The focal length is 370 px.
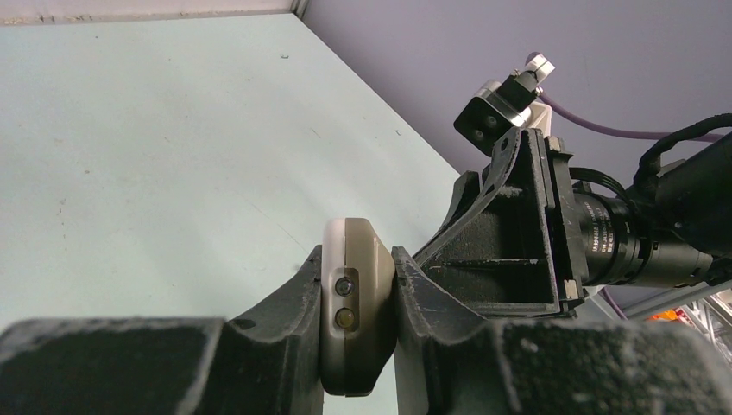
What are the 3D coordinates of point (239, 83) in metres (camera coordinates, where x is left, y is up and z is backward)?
(0.223, 0.214, -0.636)

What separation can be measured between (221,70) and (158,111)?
16.0cm

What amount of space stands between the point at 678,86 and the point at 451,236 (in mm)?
642

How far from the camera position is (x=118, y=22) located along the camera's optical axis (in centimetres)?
58.1

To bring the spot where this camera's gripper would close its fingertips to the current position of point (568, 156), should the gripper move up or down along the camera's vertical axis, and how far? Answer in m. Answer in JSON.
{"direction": "up", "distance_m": 0.048}

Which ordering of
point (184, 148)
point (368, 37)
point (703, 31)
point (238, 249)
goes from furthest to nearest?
1. point (368, 37)
2. point (703, 31)
3. point (184, 148)
4. point (238, 249)

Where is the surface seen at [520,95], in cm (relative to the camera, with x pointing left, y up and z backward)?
(-10.0, 7.4, -24.4)

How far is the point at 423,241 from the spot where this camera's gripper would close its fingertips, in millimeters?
484

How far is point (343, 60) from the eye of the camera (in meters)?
0.91

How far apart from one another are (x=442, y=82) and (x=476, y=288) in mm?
695

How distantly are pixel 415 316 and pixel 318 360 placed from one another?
0.03 meters

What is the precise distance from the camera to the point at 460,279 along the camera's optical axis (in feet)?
0.60

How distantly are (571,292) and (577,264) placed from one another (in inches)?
0.62

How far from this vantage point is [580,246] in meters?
0.19

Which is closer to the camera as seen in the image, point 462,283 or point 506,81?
point 462,283

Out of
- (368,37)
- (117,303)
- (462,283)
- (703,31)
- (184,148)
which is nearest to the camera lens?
(462,283)

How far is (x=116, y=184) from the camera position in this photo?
1.399 ft

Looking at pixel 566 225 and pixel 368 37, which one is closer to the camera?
pixel 566 225

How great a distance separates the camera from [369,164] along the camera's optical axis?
0.68 meters

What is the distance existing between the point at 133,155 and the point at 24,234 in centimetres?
14.4

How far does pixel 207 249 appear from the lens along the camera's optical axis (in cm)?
43.4

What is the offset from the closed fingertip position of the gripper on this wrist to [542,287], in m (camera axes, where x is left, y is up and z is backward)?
(-0.086, -0.019, -0.029)

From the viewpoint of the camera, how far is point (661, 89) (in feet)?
1.97

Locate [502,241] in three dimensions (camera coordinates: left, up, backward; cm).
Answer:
(-7.0, -1.8, -19.4)

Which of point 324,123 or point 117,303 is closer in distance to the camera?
point 117,303

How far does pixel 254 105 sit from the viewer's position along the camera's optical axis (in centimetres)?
61.8

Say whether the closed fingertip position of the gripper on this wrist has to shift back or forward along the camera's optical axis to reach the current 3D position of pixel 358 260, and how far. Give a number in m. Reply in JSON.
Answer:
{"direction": "back", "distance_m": 0.045}
